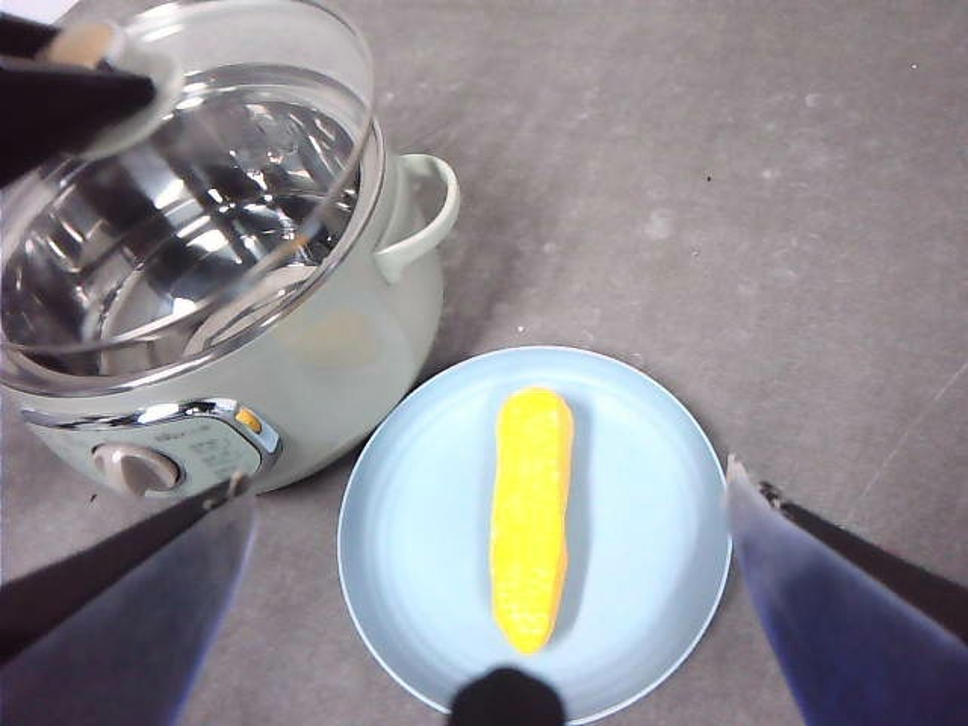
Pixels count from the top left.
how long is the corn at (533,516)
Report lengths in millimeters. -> 132 millimeters.
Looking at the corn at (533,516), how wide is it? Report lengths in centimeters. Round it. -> Maybe 4 centimeters.
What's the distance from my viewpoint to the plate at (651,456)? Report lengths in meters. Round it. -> The camera is 0.37 meters from the plate at (651,456).
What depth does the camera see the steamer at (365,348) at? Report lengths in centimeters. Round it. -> Looks like 35 centimeters.
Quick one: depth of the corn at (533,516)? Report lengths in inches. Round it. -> I'd say 13 inches.
